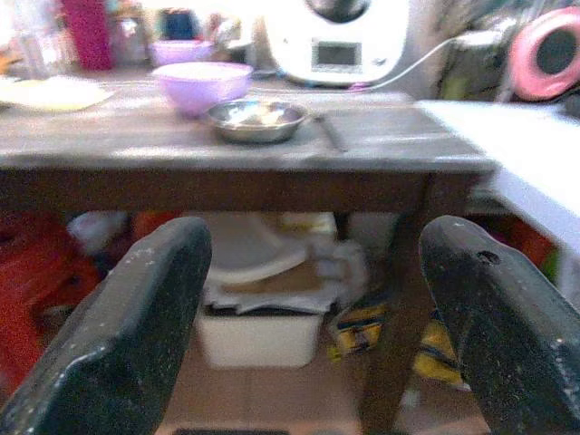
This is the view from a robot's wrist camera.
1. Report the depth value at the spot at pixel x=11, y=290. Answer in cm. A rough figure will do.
64
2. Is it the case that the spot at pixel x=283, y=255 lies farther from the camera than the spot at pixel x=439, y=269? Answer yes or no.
Yes
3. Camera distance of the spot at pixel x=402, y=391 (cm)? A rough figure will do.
73
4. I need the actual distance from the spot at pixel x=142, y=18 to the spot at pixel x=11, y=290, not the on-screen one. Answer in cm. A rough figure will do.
67
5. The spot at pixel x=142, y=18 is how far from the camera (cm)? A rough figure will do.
89
